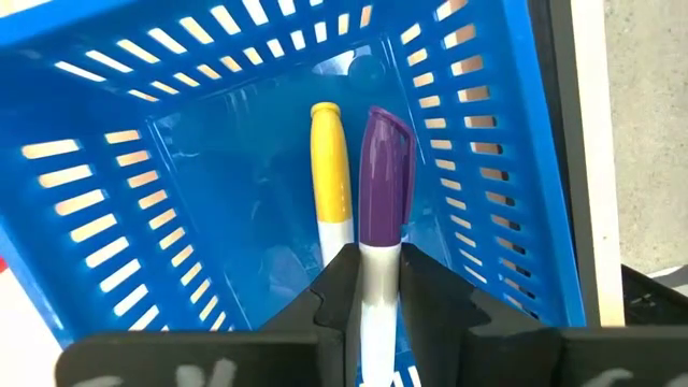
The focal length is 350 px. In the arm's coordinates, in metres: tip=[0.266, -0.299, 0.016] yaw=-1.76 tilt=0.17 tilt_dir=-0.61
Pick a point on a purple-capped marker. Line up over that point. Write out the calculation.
Purple-capped marker: pixel (382, 183)
Spot straight below the gripper: (378, 254)
Error right in the image ~ 0.000 m
Error up in the image ~ 0.023 m
Image right, in the arm's axes = (cos(yaw), sin(yaw)) = (cos(-1.76), sin(-1.76)) = (-0.188, -0.982)
Image up, in the arm's axes = (-sin(yaw), cos(yaw)) = (0.982, -0.188)
Move = error right * image right + error up * image up = 0.000 * (-0.188, -0.982) + 0.023 * (0.982, -0.188) = (0.023, -0.004) m
New position = tip + move = (0.266, -0.299) + (0.023, -0.004) = (0.289, -0.303) m
Distance to move = sqrt(0.023**2 + (-0.004)**2) = 0.023 m
Lined up before the move (within 0.02 m)? 0.023 >= 0.02, so no
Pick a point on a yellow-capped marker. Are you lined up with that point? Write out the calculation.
Yellow-capped marker: pixel (330, 161)
Spot straight below the gripper: (378, 254)
Error right in the image ~ -0.014 m
Error up in the image ~ 0.028 m
Image right, in the arm's axes = (cos(yaw), sin(yaw)) = (cos(-1.76), sin(-1.76)) = (-0.188, -0.982)
Image up, in the arm's axes = (-sin(yaw), cos(yaw)) = (0.982, -0.188)
Move = error right * image right + error up * image up = -0.014 * (-0.188, -0.982) + 0.028 * (0.982, -0.188) = (0.030, 0.008) m
New position = tip + move = (0.266, -0.299) + (0.030, 0.008) = (0.296, -0.291) m
Distance to move = sqrt(0.030**2 + 0.008**2) = 0.031 m
Lined up (within 0.02 m)? 0.031 >= 0.02, so no
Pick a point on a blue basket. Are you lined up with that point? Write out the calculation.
Blue basket: pixel (129, 140)
Spot straight below the gripper: (378, 254)
Error right in the image ~ -0.078 m
Error up in the image ~ 0.035 m
Image right, in the arm's axes = (cos(yaw), sin(yaw)) = (cos(-1.76), sin(-1.76)) = (-0.188, -0.982)
Image up, in the arm's axes = (-sin(yaw), cos(yaw)) = (0.982, -0.188)
Move = error right * image right + error up * image up = -0.078 * (-0.188, -0.982) + 0.035 * (0.982, -0.188) = (0.049, 0.070) m
New position = tip + move = (0.266, -0.299) + (0.049, 0.070) = (0.315, -0.229) m
Distance to move = sqrt(0.049**2 + 0.070**2) = 0.085 m
Lined up (within 0.02 m)? 0.085 >= 0.02, so no
